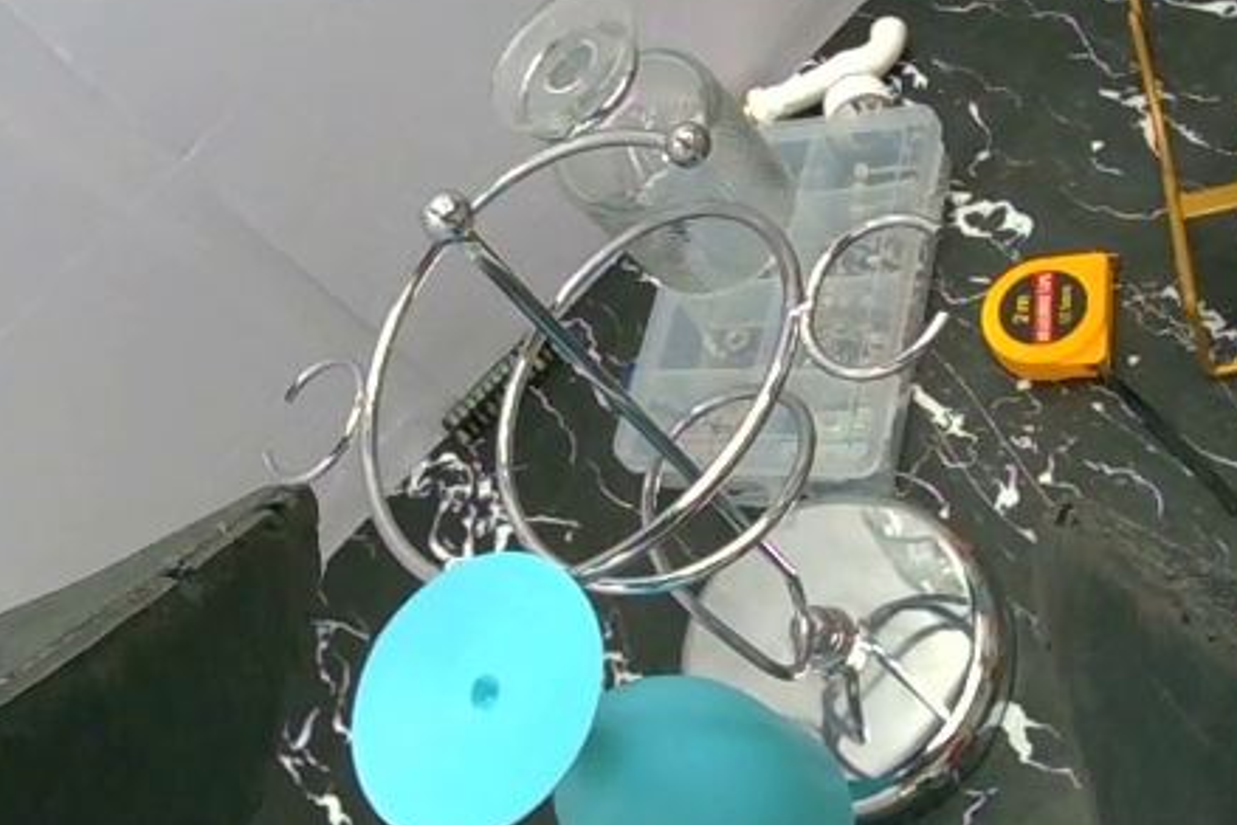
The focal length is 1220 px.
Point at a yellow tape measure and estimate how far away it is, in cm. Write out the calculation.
Location: (1049, 299)
Edge pixels: (981, 316), (1111, 316)
Size in the image = 1111 − 981 = 130 px
Physical size ≈ 5.7 cm
Distance = focal length × physical size ÷ size in the image = 1220 × 5.7 ÷ 130 = 53.5 cm
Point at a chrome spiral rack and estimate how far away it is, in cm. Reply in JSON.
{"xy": [841, 609], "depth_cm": 52.2}
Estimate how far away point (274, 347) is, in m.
0.625
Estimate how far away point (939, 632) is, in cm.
50.2
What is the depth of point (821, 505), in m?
0.555
